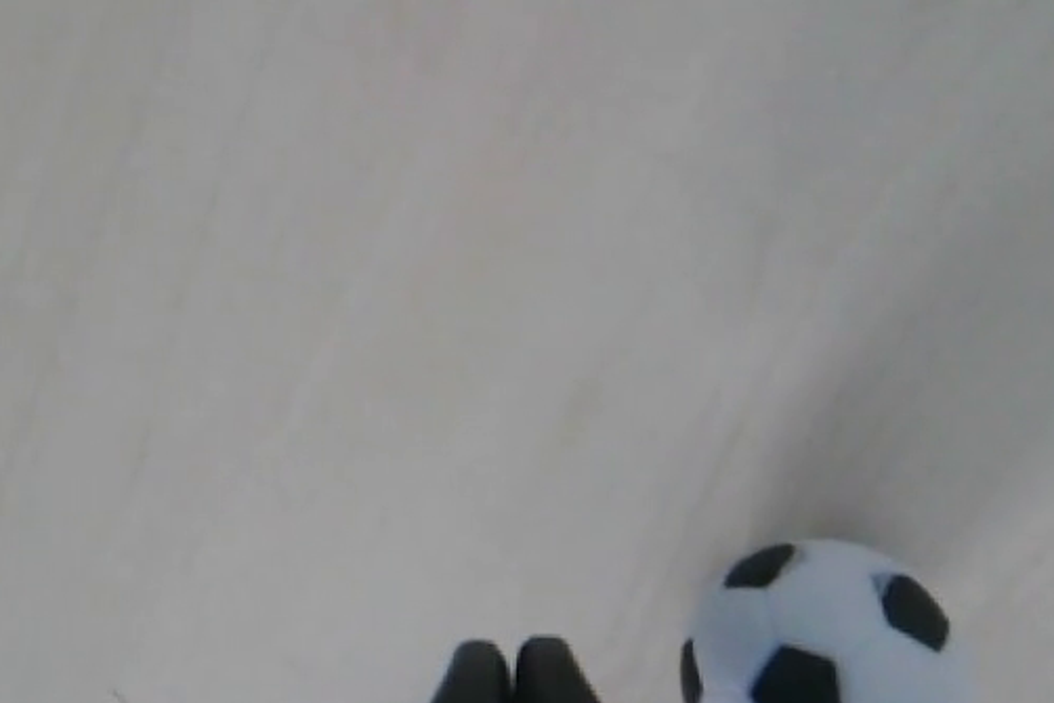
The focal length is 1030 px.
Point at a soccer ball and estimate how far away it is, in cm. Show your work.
Location: (824, 680)
Edge pixels: (683, 684), (964, 684)
Span in the image = 964 - 683 = 281 px
Actual span ~ 3.2 cm
Depth = focal length * actual span / span in the image = 1030 * 3.2 / 281 = 11.7 cm
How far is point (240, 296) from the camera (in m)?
0.14
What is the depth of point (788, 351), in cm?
13.8
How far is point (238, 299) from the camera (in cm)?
14.1
